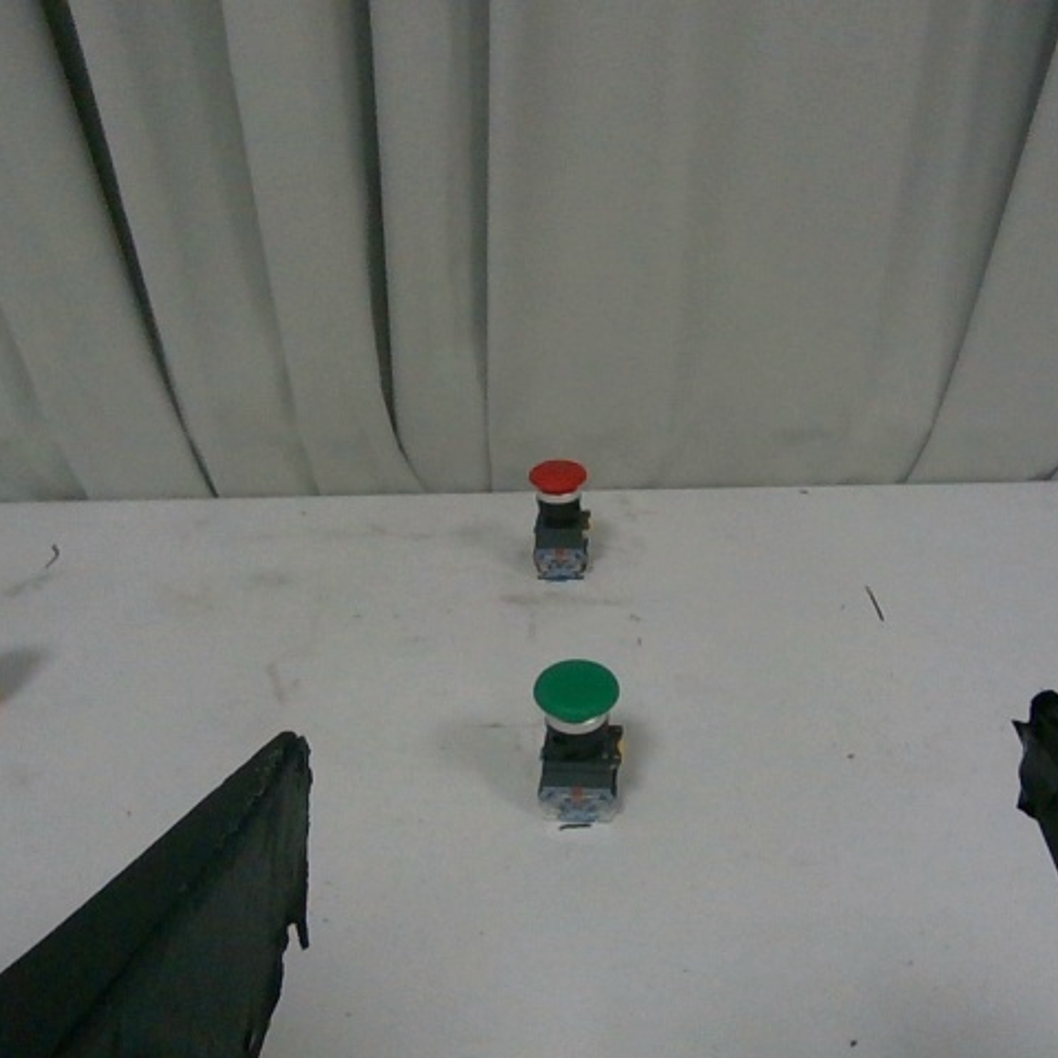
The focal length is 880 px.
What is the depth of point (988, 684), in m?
0.50
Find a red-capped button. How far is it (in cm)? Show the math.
Pixel: (556, 474)
Endpoints: (530, 478), (585, 478)
Apparent span = 585 - 530 = 55 px
True span ~ 3.6 cm
Depth = focal length * true span / apparent span = 880 * 3.6 / 55 = 57.6 cm
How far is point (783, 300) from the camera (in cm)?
61.0
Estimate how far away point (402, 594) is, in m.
0.60
